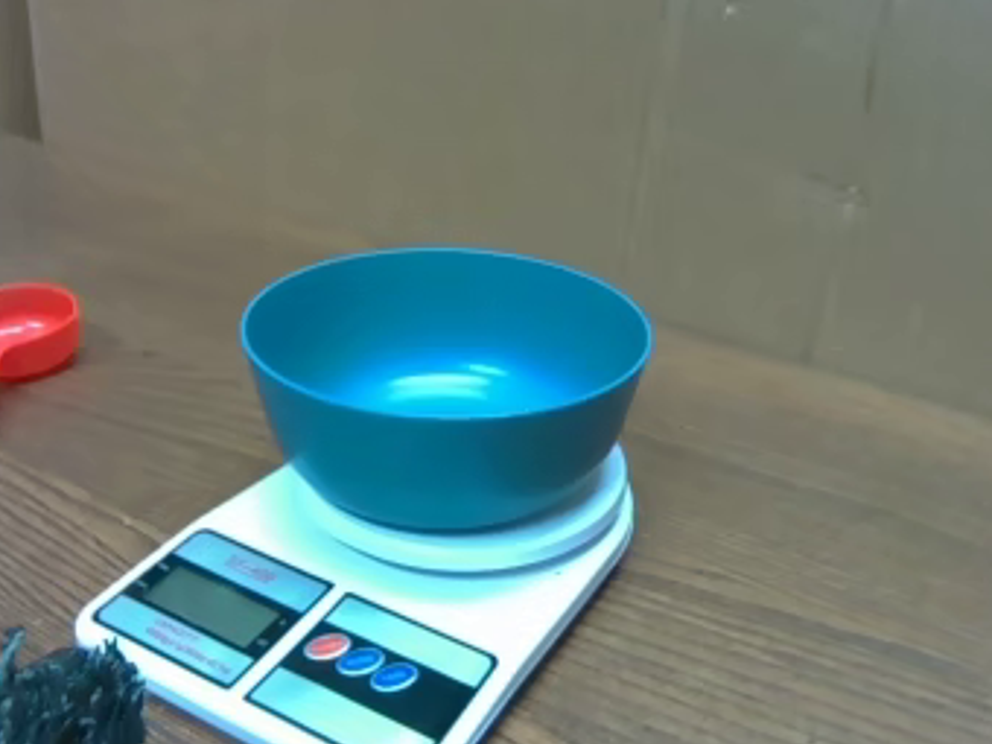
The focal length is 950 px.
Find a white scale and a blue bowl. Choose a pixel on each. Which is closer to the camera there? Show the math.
White scale: pixel (348, 637), depth ≈ 33.7 cm
Blue bowl: pixel (450, 360), depth ≈ 47.2 cm
Compare the depths: 33.7 < 47.2
Closer to the camera: white scale
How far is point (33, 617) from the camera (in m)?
0.356
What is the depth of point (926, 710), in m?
0.361
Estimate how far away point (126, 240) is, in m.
0.729
